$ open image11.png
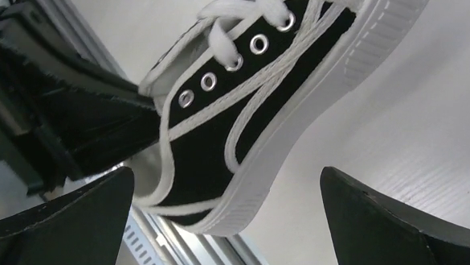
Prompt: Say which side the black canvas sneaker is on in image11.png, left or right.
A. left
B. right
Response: B. right

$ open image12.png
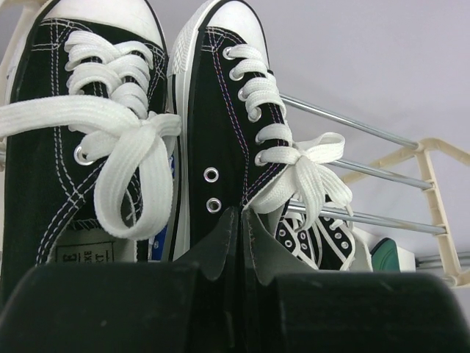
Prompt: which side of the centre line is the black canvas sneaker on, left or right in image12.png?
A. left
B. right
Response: A. left

